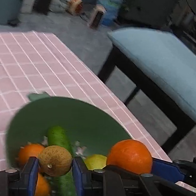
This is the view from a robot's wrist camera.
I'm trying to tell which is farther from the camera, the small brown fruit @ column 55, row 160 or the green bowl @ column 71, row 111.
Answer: the green bowl
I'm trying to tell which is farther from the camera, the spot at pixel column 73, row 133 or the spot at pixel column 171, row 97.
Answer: the spot at pixel column 171, row 97
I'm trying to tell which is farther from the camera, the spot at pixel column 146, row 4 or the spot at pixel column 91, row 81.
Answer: the spot at pixel column 146, row 4
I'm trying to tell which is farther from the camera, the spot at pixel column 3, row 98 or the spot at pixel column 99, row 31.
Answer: the spot at pixel column 99, row 31
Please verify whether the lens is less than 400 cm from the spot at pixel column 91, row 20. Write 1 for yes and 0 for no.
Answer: 1
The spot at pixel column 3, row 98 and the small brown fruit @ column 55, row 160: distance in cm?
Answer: approx. 27.6 cm
